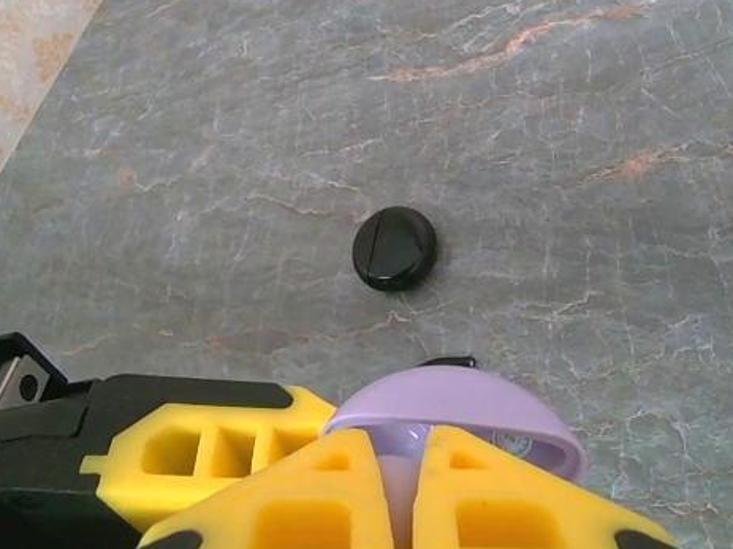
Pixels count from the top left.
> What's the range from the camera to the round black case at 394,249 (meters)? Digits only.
0.336
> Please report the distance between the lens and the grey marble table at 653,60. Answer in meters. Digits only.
0.320
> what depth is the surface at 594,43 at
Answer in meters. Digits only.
0.340
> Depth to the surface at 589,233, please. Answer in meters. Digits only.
0.308
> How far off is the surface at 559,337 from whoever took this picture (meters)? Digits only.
0.299
